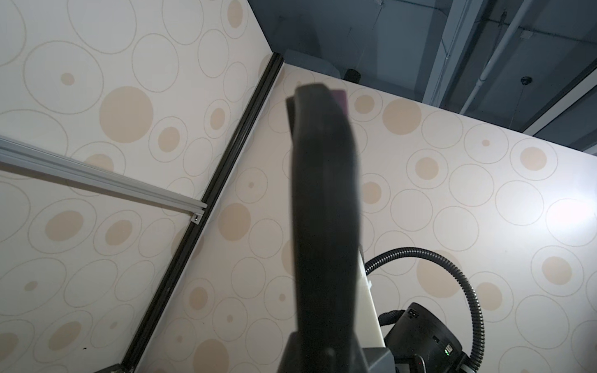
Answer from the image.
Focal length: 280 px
[INFO] the black phone case seen at 323,198 ↔ point 26,258 distance: 26.5 in
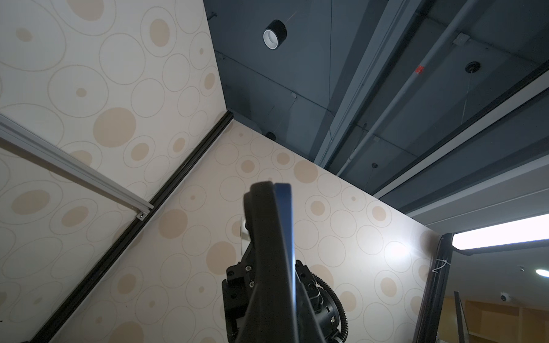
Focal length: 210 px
[INFO] point 46,328 ↔ point 411,155 distance: 141.6 in
